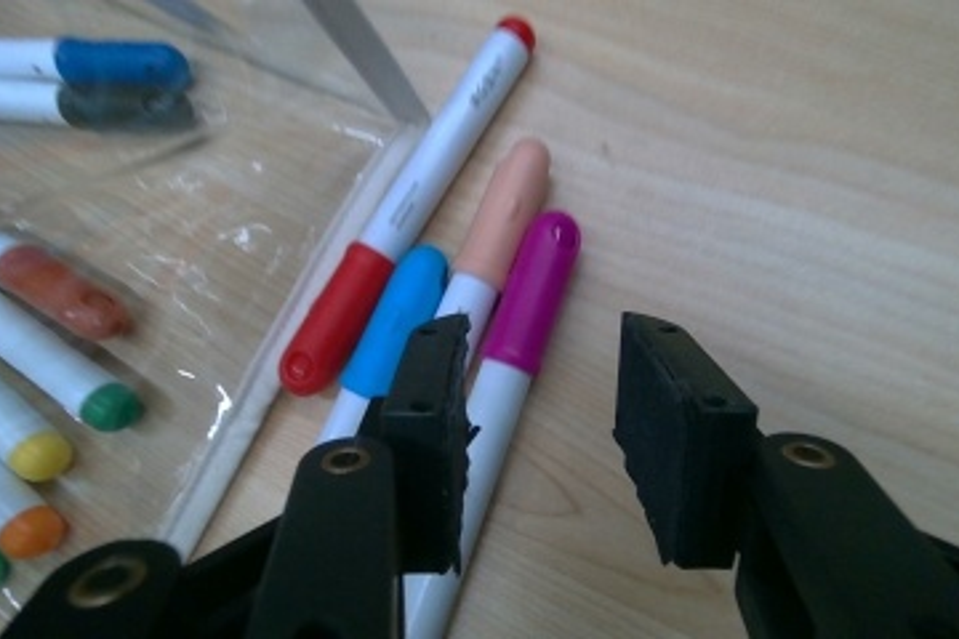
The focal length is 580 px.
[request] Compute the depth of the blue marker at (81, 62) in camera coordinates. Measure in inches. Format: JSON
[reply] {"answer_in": 8.0}
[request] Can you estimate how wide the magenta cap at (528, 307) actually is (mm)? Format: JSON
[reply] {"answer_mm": 16}
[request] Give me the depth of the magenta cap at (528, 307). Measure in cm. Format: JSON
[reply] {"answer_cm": 15.9}
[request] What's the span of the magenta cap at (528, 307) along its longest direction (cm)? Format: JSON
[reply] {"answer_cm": 4.5}
